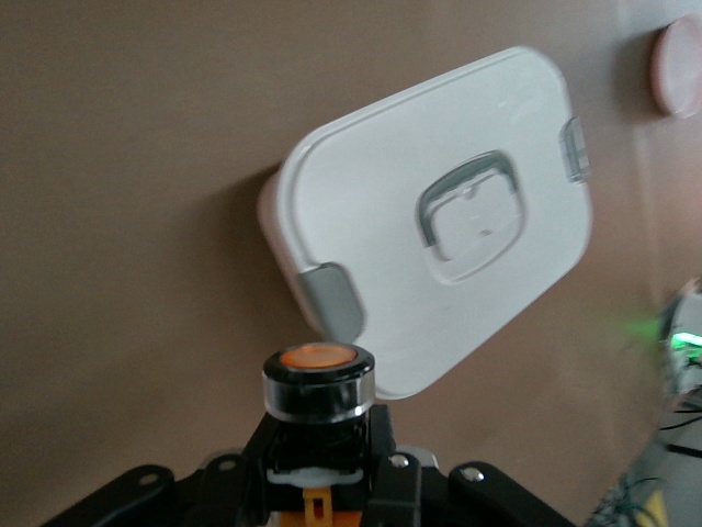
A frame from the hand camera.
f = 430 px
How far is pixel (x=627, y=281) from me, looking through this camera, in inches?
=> I'd estimate 32.4in.
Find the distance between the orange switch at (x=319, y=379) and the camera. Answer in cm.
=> Maybe 12.9cm.
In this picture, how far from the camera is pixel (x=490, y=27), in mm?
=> Depth: 572mm.
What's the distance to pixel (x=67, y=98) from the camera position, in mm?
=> Approximately 347mm.
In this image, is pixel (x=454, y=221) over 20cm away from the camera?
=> yes
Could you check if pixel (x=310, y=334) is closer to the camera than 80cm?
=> yes
